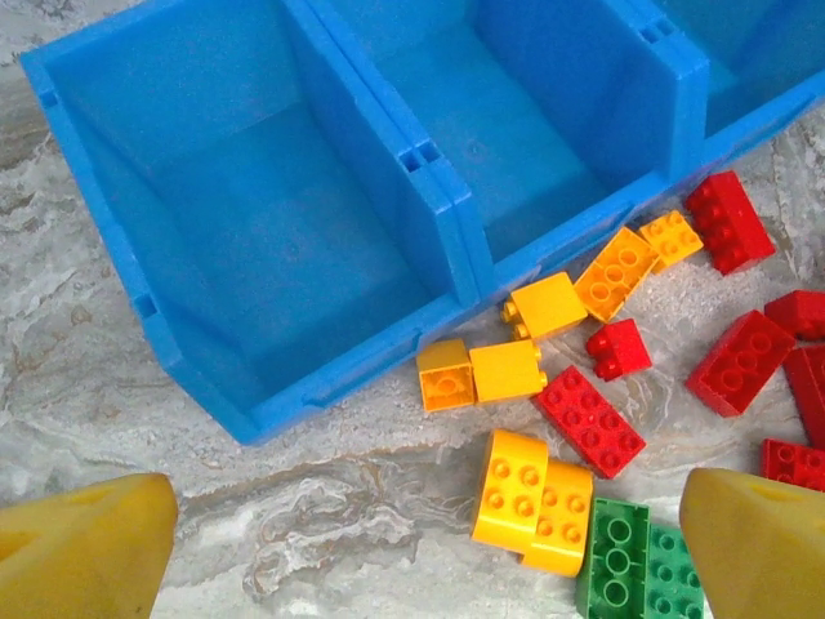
> how far ahead of the gripper tips is the green brick at column 611, row 592 along its axis
Use centimetres.
11.4
> The yellow brick at column 616, row 271 — how far ahead of the fingertips along the approach axis, in centimetres?
24.1
> In the wrist-mounted camera's frame, is an up or a down shift needed to point at the green brick at column 611, row 592?
down
> Which way to the green brick at column 611, row 592 from the tool tip, left or right?
right
